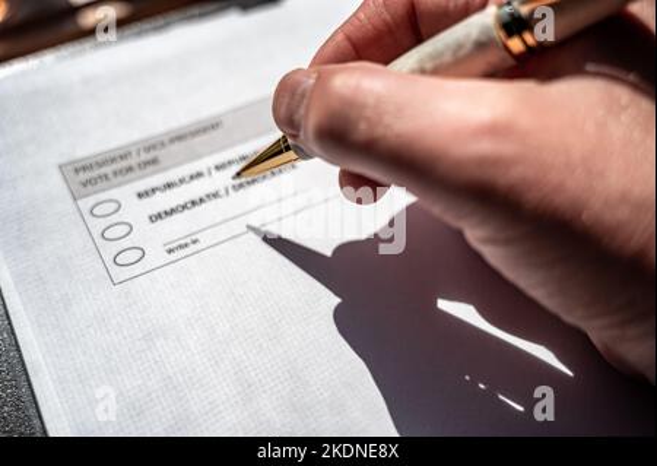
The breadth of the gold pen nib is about 0.7 cm.
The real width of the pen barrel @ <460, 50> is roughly 1.3 cm.
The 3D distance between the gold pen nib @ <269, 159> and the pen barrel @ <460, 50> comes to 8.2 cm.
